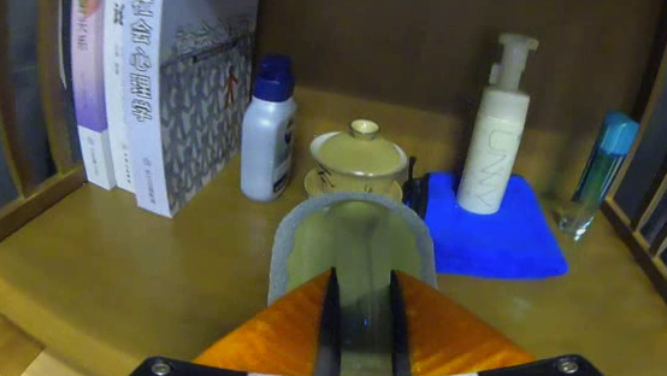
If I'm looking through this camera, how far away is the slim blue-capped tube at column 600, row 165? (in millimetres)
Maybe 298 millimetres.
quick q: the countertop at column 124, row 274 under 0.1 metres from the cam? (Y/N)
N
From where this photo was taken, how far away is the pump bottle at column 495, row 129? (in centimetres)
It's roughly 30.5 centimetres from the lens.
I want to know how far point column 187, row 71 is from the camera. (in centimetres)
Somewhere near 26.5 centimetres.
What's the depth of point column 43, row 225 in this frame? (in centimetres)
Point column 43, row 225 sits about 25.3 centimetres away.
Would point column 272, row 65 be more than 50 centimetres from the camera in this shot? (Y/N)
N
